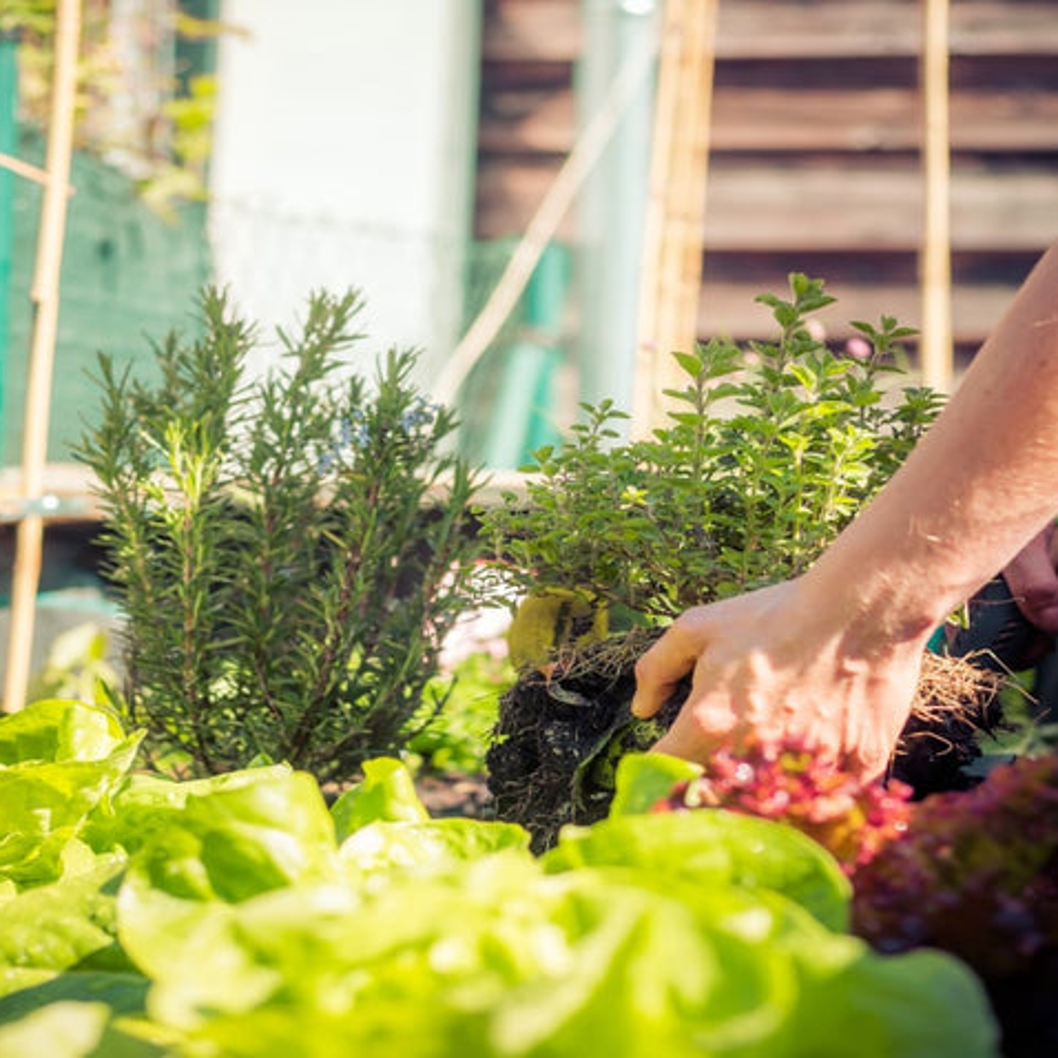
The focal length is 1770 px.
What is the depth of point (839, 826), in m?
0.66
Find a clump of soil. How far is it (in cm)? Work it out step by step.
Location: (603, 727)
Edge pixels: (488, 753), (1001, 713)
Size in pixels = sqrt((1001 - 488)**2 + (753 - 713)**2) = 515 px
Real size ~ 21.9 cm
Distance = focal length * real size / size in pixels = 1770 * 21.9 / 515 = 75.3 cm
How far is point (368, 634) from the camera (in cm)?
83.8
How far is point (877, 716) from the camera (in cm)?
68.7
